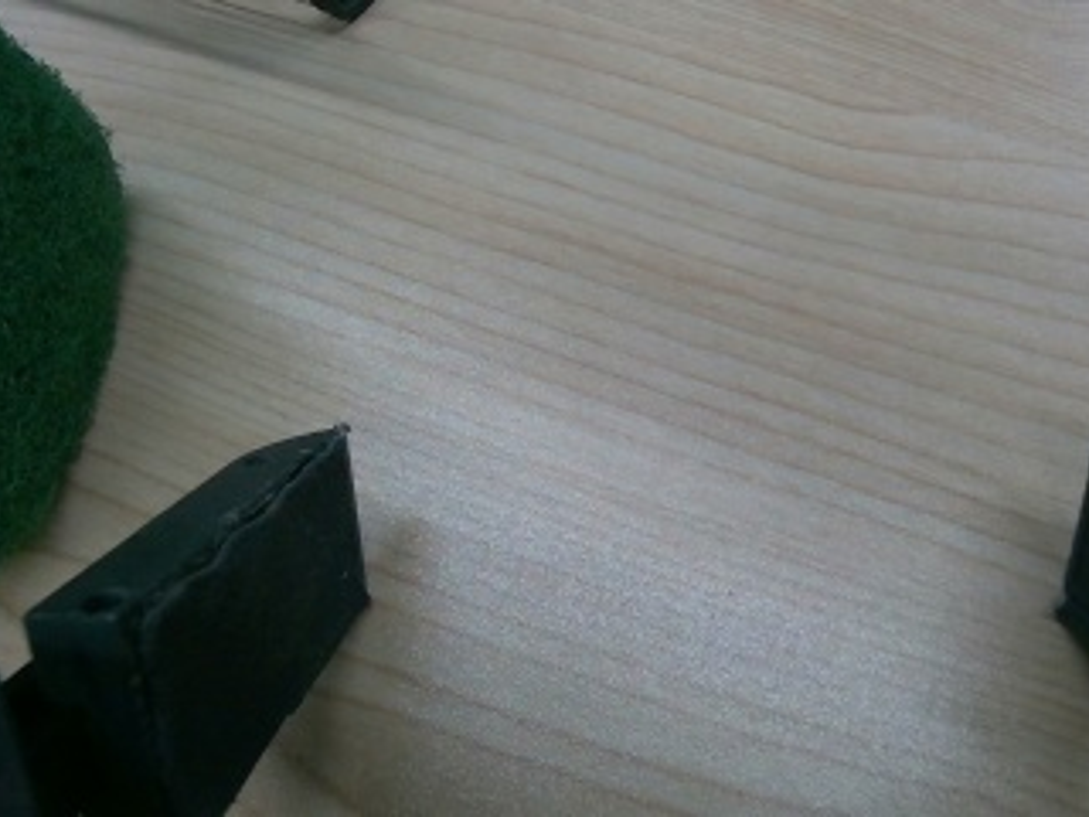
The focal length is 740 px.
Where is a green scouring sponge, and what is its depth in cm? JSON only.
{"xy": [25, 195], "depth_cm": 9.8}
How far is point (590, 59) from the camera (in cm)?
14.3
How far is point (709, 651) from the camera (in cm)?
9.3
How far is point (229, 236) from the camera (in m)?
0.123
